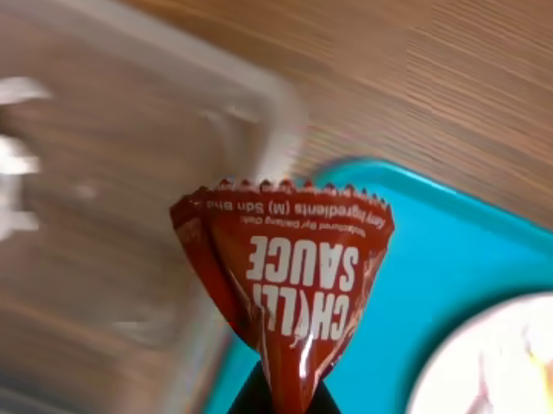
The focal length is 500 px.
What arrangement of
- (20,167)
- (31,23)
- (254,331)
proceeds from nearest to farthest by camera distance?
1. (254,331)
2. (20,167)
3. (31,23)

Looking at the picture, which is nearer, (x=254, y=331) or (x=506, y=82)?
(x=254, y=331)

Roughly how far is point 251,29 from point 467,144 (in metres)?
0.152

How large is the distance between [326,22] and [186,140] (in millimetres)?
111

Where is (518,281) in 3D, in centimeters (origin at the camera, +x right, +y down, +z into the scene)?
(15.6, 4.8, 31.8)

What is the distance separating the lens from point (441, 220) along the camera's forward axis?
12.29 inches

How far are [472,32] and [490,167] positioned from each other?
0.278ft

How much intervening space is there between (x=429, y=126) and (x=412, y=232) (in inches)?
2.64

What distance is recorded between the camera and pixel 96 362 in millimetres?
316

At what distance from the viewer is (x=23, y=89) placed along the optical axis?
29.6 centimetres

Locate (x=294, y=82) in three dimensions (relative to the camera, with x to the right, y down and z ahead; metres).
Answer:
(0.011, -0.076, 0.303)

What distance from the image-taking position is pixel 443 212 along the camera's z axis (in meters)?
0.311

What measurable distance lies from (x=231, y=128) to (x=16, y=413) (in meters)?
0.225

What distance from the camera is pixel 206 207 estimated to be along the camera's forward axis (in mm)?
83

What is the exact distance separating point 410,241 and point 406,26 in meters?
0.133

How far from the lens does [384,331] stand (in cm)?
31.8

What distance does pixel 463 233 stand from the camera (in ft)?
1.028

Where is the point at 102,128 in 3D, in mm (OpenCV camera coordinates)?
(-104, -47, 301)

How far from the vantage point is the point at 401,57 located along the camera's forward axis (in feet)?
0.999

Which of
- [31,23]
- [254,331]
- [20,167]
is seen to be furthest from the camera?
[31,23]

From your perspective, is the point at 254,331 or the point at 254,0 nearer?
the point at 254,331

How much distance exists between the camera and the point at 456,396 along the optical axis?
1.025 feet

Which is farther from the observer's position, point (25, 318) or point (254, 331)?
point (25, 318)
